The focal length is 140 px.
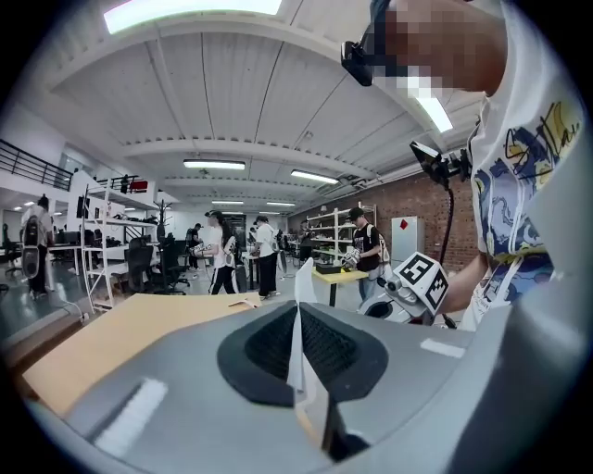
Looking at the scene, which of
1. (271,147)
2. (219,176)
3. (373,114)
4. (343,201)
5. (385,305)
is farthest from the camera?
(343,201)

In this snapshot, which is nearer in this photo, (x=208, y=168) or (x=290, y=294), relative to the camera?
(x=290, y=294)

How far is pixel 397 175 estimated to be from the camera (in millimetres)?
2551

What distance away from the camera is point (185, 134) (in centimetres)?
167.6

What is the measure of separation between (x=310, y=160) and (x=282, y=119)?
1084mm

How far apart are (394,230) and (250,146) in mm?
3162

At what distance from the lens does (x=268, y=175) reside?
149.87 inches

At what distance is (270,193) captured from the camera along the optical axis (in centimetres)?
506.8

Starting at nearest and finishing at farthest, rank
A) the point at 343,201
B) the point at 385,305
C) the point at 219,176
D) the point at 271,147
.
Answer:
the point at 385,305, the point at 271,147, the point at 219,176, the point at 343,201

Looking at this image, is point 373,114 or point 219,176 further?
point 219,176

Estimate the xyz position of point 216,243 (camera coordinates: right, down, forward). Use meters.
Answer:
(-1.042, 0.123, 1.698)

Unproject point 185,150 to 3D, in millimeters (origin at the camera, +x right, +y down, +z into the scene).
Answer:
(-1911, -1477, 1841)

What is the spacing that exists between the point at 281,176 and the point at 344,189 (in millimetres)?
1955

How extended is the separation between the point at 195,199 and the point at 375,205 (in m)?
6.269

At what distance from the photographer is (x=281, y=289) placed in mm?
2920

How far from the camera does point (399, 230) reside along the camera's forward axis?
2.326 meters

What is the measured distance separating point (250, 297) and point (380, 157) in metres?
3.507

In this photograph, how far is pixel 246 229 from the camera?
5491 millimetres

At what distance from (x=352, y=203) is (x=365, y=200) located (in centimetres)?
54.0

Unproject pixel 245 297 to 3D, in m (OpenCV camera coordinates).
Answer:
(-0.358, 0.451, 0.915)

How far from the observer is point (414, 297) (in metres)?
0.173

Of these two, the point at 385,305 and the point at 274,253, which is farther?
the point at 274,253

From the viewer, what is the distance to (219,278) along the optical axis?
5.684 ft
